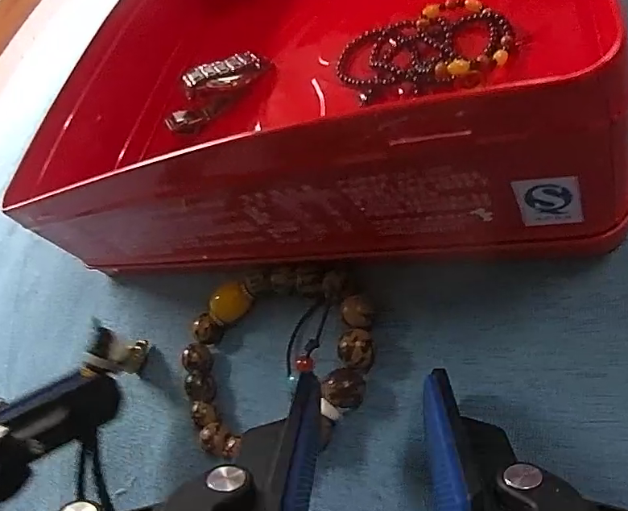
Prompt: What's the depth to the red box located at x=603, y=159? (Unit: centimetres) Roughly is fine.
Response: about 9 centimetres

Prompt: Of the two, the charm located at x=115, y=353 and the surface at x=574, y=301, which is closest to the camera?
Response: the surface at x=574, y=301

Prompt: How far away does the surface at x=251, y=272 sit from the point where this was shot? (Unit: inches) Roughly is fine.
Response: about 7 inches

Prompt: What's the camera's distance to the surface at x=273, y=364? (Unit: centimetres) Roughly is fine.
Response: about 17 centimetres

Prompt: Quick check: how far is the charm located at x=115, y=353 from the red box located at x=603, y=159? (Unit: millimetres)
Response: about 164 millimetres

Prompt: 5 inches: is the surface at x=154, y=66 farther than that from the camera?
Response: yes

